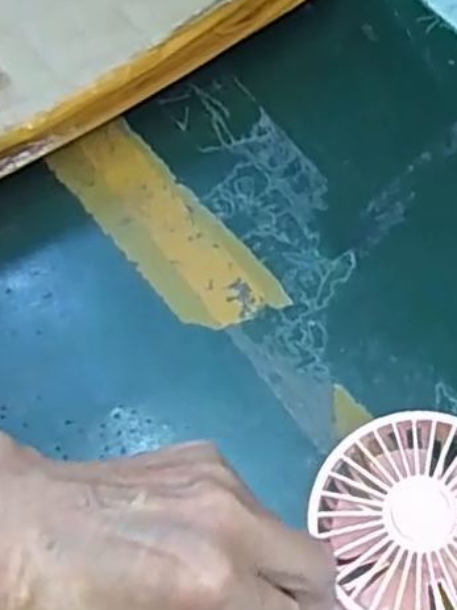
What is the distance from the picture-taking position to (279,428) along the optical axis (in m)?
0.359

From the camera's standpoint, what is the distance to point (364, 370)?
37.0 cm

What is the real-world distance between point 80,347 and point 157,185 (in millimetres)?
97

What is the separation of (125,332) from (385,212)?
0.147 metres

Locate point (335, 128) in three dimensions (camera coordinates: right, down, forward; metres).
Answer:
(0.061, -0.100, 0.432)

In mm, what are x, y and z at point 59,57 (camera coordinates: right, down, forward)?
(-96, -145, 469)

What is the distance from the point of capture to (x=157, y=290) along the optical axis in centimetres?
39.7

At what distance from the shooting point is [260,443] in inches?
14.11

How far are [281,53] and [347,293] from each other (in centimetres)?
16.3

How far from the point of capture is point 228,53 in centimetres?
45.1

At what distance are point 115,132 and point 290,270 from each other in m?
0.128

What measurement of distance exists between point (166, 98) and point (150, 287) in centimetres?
12.1

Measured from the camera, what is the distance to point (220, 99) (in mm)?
447

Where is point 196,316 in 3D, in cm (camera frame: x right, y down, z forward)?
(-1.4, 0.5, 39.0)

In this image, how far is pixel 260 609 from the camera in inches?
9.47

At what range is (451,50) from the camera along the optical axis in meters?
0.450

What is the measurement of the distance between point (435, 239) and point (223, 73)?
15.8cm

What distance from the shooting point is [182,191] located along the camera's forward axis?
422 mm
